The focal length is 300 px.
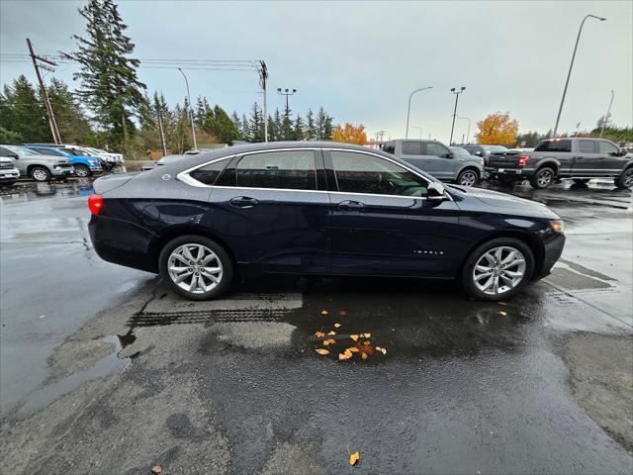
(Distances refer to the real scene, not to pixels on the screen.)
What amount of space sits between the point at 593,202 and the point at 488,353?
1149 cm

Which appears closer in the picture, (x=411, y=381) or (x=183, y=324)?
(x=411, y=381)

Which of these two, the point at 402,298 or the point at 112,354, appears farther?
the point at 402,298

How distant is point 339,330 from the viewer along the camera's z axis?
115 inches

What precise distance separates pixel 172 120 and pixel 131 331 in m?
66.6

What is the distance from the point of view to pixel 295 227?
3164mm

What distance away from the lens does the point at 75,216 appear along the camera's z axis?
7660mm

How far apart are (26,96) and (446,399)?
250 ft

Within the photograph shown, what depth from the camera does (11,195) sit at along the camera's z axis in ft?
36.5

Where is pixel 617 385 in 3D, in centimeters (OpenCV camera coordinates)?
(233, 114, 232)

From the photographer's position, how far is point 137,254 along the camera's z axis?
325cm

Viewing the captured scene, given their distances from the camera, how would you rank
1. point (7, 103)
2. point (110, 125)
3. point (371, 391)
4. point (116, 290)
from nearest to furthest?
1. point (371, 391)
2. point (116, 290)
3. point (110, 125)
4. point (7, 103)

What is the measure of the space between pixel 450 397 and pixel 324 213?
191cm

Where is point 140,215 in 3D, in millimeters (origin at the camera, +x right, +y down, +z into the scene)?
(-1835, -233, 3143)

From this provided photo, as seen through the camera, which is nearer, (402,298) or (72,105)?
(402,298)

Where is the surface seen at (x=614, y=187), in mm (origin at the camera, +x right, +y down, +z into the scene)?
(14311, -2397, 14430)

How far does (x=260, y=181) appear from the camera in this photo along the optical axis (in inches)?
126

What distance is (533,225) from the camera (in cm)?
331

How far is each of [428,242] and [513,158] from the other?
40.3 ft

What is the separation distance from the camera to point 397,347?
268 cm

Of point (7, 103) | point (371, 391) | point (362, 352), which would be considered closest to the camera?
point (371, 391)

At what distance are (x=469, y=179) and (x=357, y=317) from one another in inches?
458

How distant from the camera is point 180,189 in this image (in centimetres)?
314
